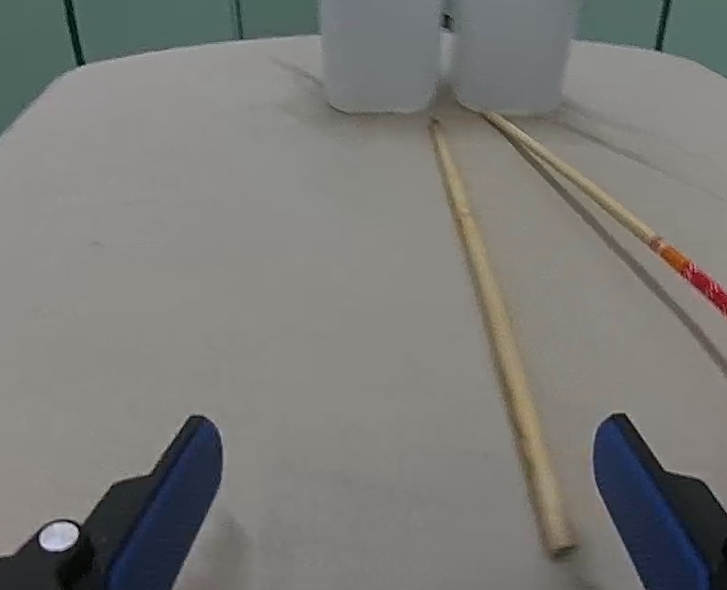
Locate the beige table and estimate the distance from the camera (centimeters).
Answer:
(130, 322), 19.5 centimeters

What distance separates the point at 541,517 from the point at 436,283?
0.096 m

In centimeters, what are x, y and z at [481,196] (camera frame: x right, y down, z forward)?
(5.2, -4.4, 24.5)

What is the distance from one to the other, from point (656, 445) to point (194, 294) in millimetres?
165

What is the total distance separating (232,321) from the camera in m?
0.193

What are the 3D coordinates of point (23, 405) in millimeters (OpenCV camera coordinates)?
(-117, 38, 166)

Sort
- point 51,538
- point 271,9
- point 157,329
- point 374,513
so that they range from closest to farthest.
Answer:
point 51,538, point 374,513, point 157,329, point 271,9

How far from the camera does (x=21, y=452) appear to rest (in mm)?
152

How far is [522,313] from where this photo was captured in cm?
19.0

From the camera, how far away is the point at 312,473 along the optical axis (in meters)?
0.149

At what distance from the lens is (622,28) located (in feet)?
4.798

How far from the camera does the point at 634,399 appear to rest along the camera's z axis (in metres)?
0.160

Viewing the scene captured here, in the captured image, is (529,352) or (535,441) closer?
(535,441)

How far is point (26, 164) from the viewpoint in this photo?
0.294m

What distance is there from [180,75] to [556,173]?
270mm

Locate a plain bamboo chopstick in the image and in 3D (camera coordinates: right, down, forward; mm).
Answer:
(502,335), at (45, 13, 179)

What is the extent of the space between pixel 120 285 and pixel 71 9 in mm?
1407

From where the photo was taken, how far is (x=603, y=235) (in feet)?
0.729

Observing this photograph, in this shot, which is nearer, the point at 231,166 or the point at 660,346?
the point at 660,346
